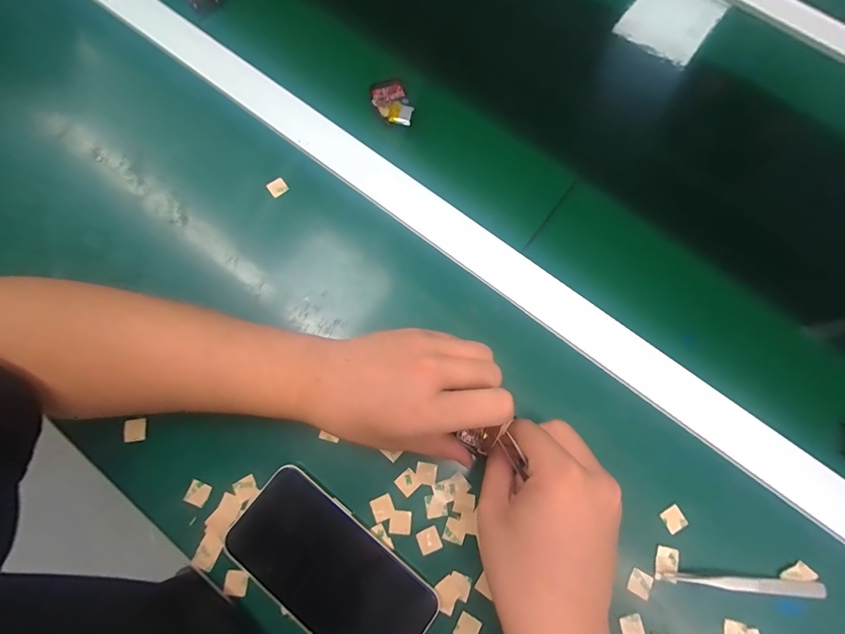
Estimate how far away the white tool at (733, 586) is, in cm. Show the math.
Edges: (662, 579), (826, 589)
True span across the line of sight ≈ 11.4 cm
Span in pixels = √((826 - 662)² + (589 - 579)²) = 164 px
Focal length ≈ 380 px
Depth = focal length · true span / span in pixels = 380 · 11.4 / 164 = 26.4 cm
